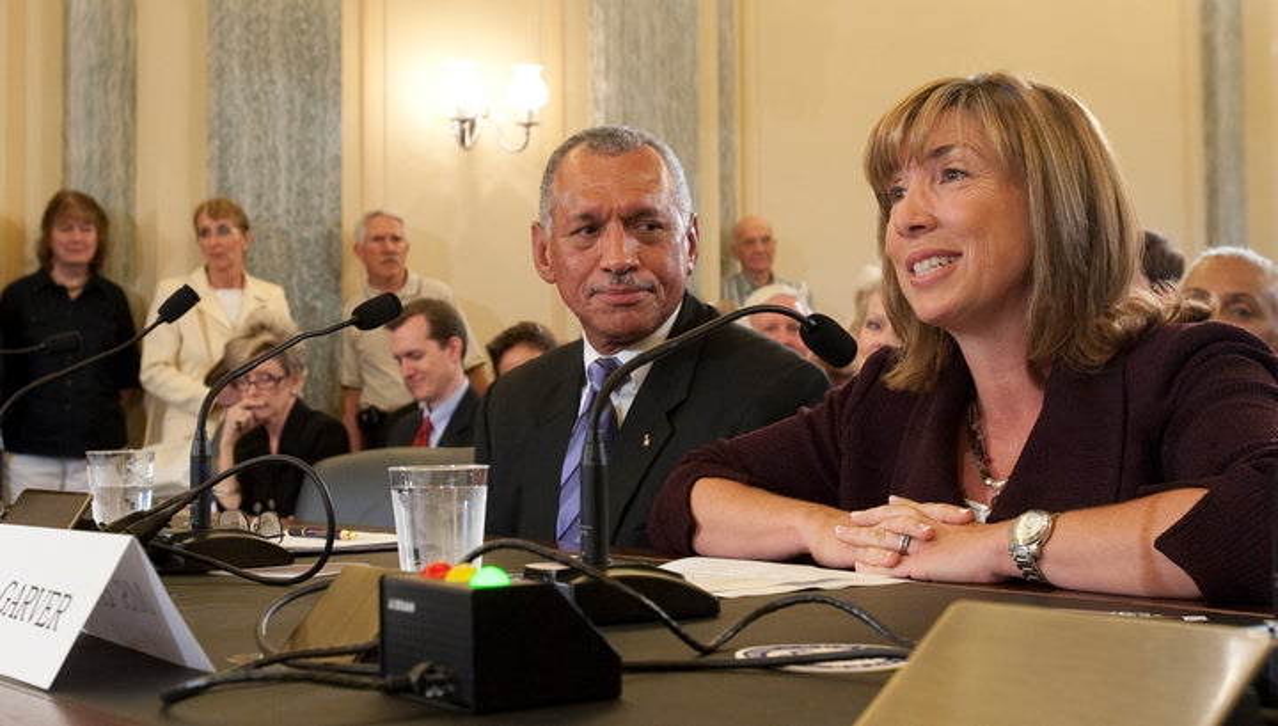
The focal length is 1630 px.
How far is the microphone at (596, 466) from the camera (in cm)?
141.2
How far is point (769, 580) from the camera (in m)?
1.794
